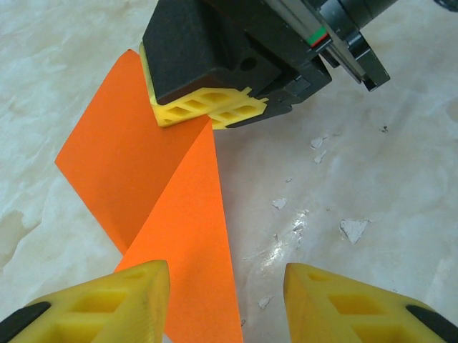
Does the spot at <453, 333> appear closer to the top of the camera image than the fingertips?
No.
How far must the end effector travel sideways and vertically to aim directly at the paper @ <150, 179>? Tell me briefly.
Move 4.0 centimetres to the left and 0.5 centimetres up.
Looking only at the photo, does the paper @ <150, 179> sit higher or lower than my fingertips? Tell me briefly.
In the photo, the paper @ <150, 179> appears higher than the fingertips.
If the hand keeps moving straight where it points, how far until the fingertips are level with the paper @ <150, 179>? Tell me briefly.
Looks like 6.1 centimetres.
